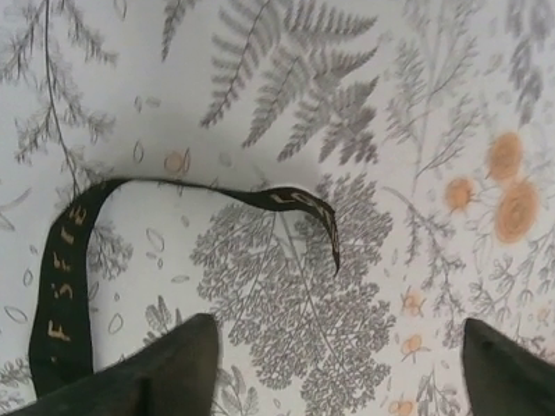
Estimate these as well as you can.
What depth would a depth sensor at the camera report for point (x=449, y=128)?
Answer: Close to 287 millimeters.
How far away does point (x=230, y=400) sit from the point where this was shot?
Answer: 266 millimeters or so.
How far off is point (x=500, y=292) from point (x=345, y=34)?
Answer: Roughly 202 millimeters.
depth from camera for point (x=252, y=252)
Answer: The depth is 250 millimeters.
Does the camera see point (x=419, y=230) from a shorter distance than point (x=36, y=205)?
Answer: No
From the camera's point of view, how much farther is point (x=500, y=292) than point (x=345, y=34)?
Answer: Close to 100 millimeters.
